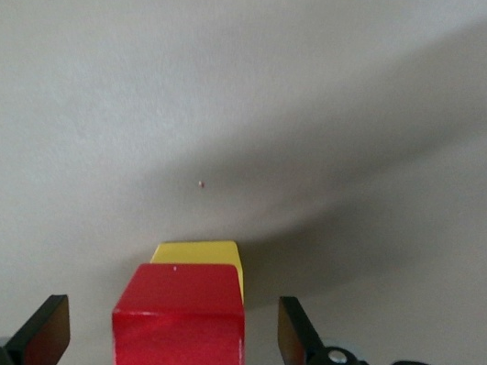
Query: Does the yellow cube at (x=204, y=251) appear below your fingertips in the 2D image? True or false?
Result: False.
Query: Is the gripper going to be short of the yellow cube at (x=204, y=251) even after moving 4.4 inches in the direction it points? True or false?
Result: False.
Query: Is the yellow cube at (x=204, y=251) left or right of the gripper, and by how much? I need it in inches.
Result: Right: 0.6 inches.
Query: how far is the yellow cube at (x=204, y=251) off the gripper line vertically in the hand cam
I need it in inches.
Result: Up: 0.3 inches.
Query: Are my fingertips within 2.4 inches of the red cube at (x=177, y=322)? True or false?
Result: True.
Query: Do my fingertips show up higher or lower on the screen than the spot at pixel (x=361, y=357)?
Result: Higher.
